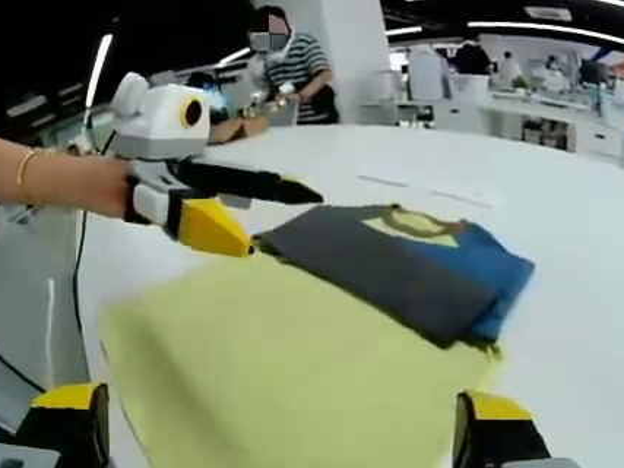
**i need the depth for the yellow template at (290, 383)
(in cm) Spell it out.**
twenty-two centimetres

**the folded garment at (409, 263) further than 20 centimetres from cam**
yes

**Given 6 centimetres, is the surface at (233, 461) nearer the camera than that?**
no

